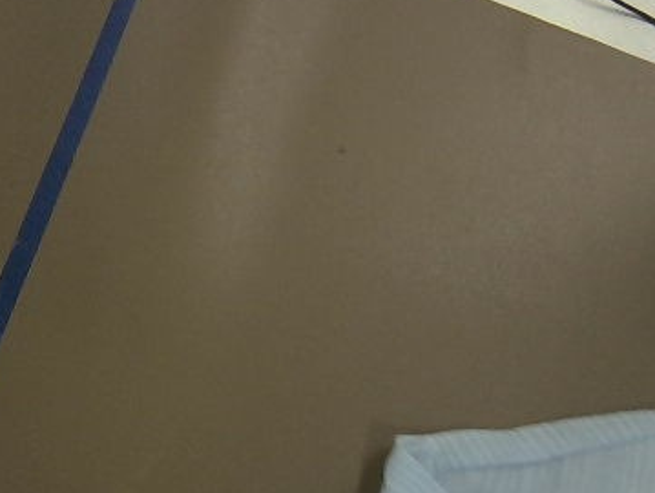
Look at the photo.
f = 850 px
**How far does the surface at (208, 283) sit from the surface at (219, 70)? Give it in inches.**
4.2 in

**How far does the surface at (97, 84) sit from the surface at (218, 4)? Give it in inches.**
3.0 in

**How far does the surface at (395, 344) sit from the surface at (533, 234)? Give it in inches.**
3.7 in

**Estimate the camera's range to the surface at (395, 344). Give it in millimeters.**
378 mm

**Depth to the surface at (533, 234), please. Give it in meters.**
0.419 m

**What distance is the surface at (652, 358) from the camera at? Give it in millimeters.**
412 mm

